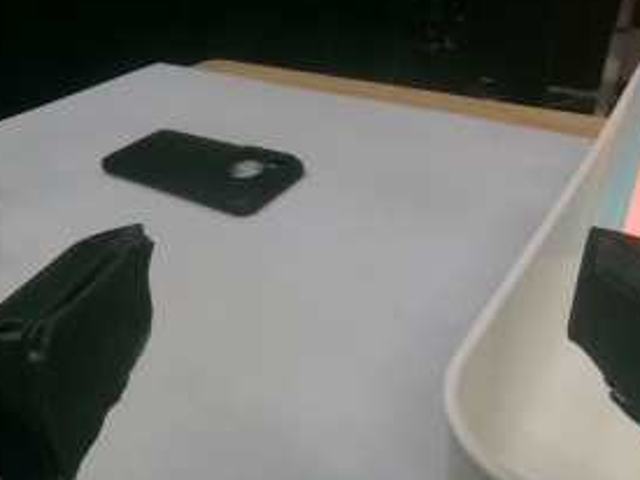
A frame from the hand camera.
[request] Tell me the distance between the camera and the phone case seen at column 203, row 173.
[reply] Somewhere near 38.3 centimetres.
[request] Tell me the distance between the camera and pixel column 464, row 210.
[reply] Somewhere near 33.4 centimetres.
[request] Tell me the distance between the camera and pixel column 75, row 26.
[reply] Somewhere near 113.3 centimetres.
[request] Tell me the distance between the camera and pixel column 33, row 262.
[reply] Somewhere near 32.2 centimetres.
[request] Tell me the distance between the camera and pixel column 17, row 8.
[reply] Somewhere near 100.8 centimetres.
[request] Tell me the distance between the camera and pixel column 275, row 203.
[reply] Somewhere near 35.8 centimetres.
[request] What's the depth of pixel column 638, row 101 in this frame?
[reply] Depth: 26.4 centimetres.
